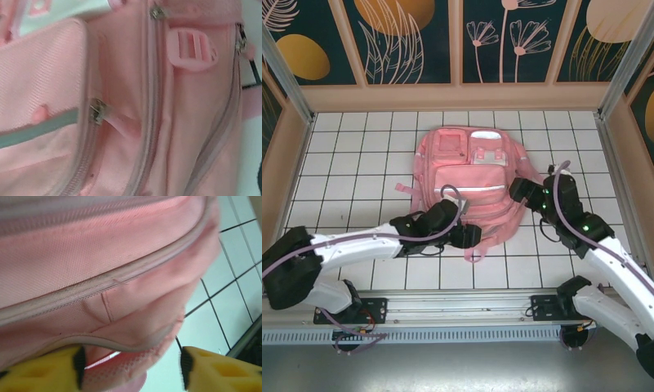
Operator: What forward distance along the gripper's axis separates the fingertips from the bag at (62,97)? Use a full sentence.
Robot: Depth-wise, along the approach, the bag at (62,97) lies in front of the fingers by 10.8 centimeters.
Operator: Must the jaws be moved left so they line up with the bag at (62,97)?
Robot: Yes.
